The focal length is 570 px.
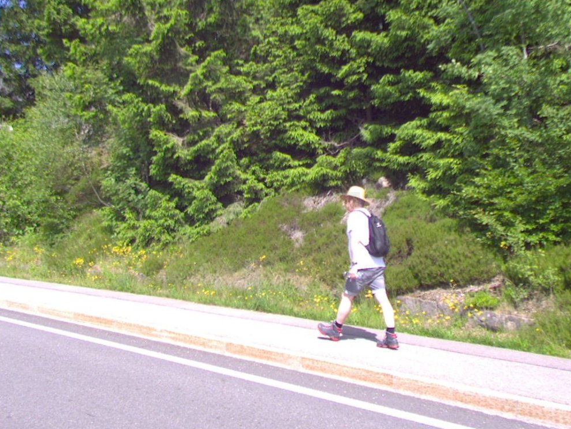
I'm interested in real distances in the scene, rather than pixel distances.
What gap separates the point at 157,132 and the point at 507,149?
27.0 feet

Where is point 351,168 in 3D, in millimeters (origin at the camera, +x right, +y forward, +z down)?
(1484, 12990, -998)

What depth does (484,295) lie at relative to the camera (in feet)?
26.5

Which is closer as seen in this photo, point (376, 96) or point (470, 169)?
point (470, 169)

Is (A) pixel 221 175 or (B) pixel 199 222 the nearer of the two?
(A) pixel 221 175

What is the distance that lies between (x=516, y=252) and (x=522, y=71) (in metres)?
2.69

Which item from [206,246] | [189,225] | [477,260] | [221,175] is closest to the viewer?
[477,260]

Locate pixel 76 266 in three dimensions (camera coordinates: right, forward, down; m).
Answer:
(-5.35, 14.47, 1.29)

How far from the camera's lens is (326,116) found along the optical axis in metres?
13.5

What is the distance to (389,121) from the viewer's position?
13360 mm

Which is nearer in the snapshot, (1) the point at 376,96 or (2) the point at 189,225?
(1) the point at 376,96

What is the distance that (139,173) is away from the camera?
622 inches

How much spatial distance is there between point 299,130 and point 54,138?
7.72 m

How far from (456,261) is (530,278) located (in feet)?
3.63

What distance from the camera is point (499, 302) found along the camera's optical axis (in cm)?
795

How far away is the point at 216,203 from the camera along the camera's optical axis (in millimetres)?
13888

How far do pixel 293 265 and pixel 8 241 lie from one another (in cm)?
1153

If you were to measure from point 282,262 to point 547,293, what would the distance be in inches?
189

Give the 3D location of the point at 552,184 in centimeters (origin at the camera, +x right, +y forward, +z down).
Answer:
(387, 856, -42)

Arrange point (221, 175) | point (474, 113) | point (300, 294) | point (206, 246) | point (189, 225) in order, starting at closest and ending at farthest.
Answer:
point (474, 113) → point (300, 294) → point (206, 246) → point (221, 175) → point (189, 225)

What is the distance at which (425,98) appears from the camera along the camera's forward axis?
38.1 ft

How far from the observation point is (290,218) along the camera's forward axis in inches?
490

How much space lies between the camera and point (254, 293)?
35.9 feet
